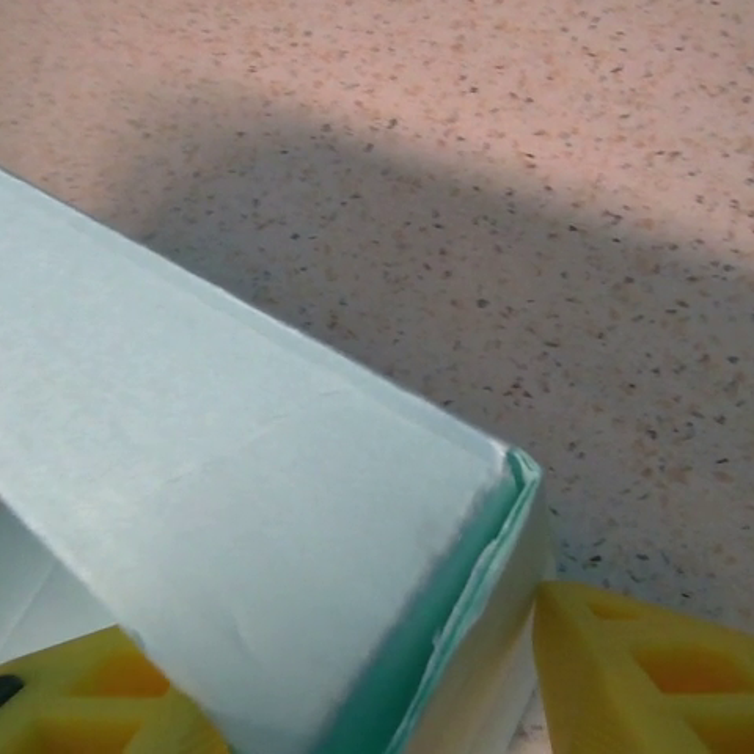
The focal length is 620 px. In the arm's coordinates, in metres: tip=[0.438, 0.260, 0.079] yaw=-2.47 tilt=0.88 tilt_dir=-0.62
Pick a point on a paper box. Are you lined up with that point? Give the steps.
Paper box: at (296, 533)
Spot straight below the gripper: (407, 611)
Error right in the picture ≈ -0.002 m
Error up in the picture ≈ 0.008 m
Picture right, in the arm's axes = (cos(yaw), sin(yaw)) = (cos(-2.47), sin(-2.47)) = (-0.783, -0.622)
Picture up, in the arm's axes = (-sin(yaw), cos(yaw)) = (0.622, -0.783)
Move = error right × picture right + error up × picture up = -0.002 × (-0.783, -0.622) + 0.008 × (0.622, -0.783) = (0.007, -0.005) m
Target = tip + move = (0.438, 0.260) + (0.007, -0.005) = (0.445, 0.255) m
Distance to move = √(0.007² + (-0.005)²) = 0.009 m
Lined up (within 0.02 m)? 0.009 < 0.02, so yes
